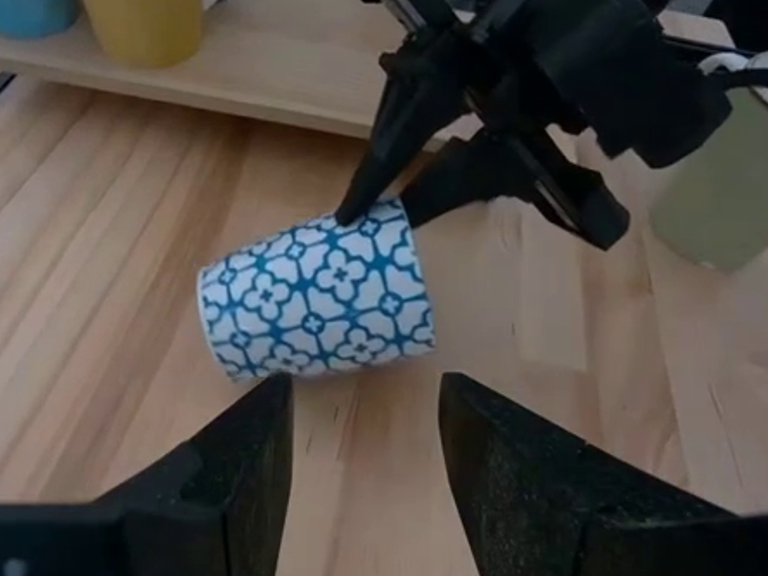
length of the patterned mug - 106 millimetres
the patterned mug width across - 72 millimetres
